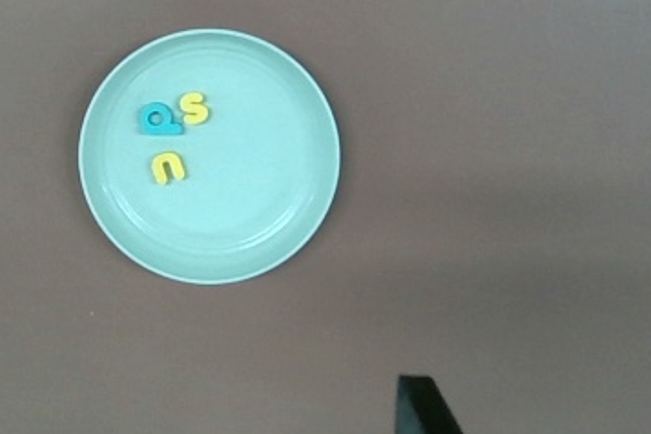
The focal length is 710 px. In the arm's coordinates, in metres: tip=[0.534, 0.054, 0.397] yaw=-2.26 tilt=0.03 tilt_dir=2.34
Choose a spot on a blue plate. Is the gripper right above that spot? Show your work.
Blue plate: at (250, 199)
Spot straight below the gripper: (225, 134)
Offset right in the picture ≈ 0.020 m
Offset up in the picture ≈ -0.052 m
Picture right, in the arm's axes = (cos(yaw), sin(yaw)) = (cos(-2.26), sin(-2.26)) = (-0.636, -0.772)
Picture up, in the arm's axes = (-sin(yaw), cos(yaw)) = (0.772, -0.636)
Move = offset right × picture right + offset up × picture up = 0.020 × (-0.636, -0.772) + (-0.052) × (0.772, -0.636) = (-0.053, 0.018) m
Target = tip + move = (0.534, 0.054) + (-0.053, 0.018) = (0.481, 0.072) m
Length of the move = √((-0.053)² + 0.018²) = 0.056 m
Lined up (within 0.02 m)? 0.056 ≥ 0.02, so no
